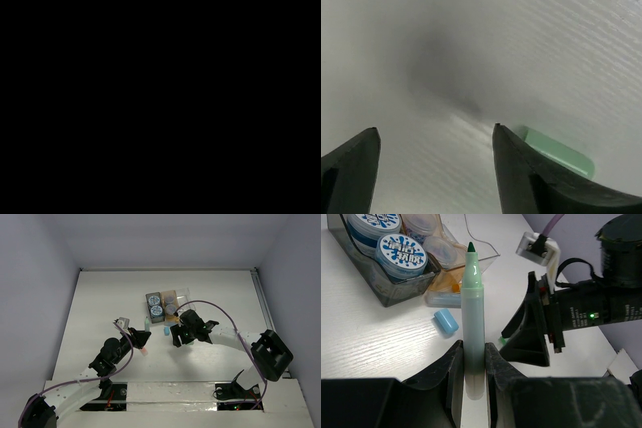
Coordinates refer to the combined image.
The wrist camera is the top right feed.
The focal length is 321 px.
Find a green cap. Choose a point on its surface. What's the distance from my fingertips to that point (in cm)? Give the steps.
Where the fingertips would meet: at (435, 133), depth ≈ 14.9 cm
Green cap: at (558, 151), depth ≈ 16.9 cm
Ahead = object depth - fingertip depth = 16.9 - 14.9 = 2.0 cm
Right of the fingertips ≈ 6.4 cm
Down from the fingertips ≈ 1.3 cm
Straight-line distance = sqrt(ahead^2 + right^2 + down^2) = sqrt(2.0^2 + 6.4^2 + 1.3^2) = 6.8 cm
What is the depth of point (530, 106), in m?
0.166
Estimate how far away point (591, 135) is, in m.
0.164
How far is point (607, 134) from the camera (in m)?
0.162
